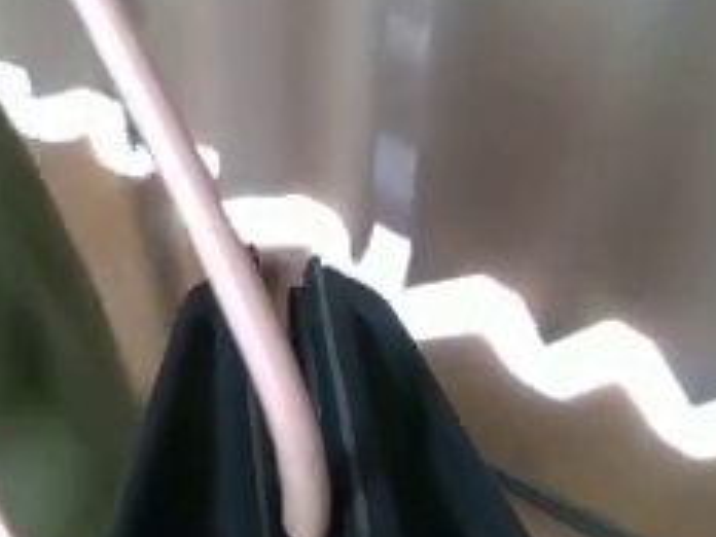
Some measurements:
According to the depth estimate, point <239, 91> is 110.8 cm from the camera.
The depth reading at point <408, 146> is 107.4 cm.
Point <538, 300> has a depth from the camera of 121.8 cm.
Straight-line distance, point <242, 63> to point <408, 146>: 19.4 cm.
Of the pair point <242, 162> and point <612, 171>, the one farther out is point <242, 162>.
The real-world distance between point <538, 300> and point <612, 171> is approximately 25.9 cm.
